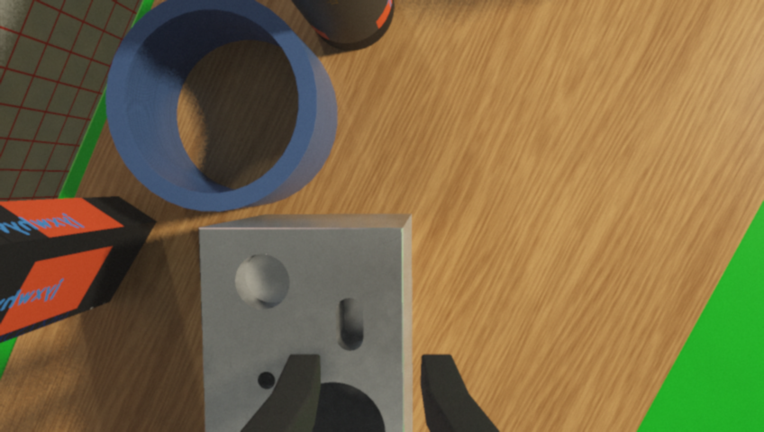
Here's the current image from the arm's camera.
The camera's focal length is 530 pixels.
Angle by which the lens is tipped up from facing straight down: 7 deg
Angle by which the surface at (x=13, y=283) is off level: 90 deg
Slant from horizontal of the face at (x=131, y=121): 90 deg
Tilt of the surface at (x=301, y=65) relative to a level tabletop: 0 deg
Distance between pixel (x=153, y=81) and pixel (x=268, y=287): 11.7 centimetres
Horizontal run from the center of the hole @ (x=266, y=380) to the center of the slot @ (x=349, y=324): 3.8 centimetres
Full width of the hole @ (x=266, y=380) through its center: 0.7 centimetres
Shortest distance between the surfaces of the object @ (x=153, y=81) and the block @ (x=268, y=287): 0.5 centimetres
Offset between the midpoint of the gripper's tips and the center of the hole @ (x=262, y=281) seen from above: 4.7 centimetres
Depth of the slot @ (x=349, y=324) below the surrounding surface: 1.8 centimetres
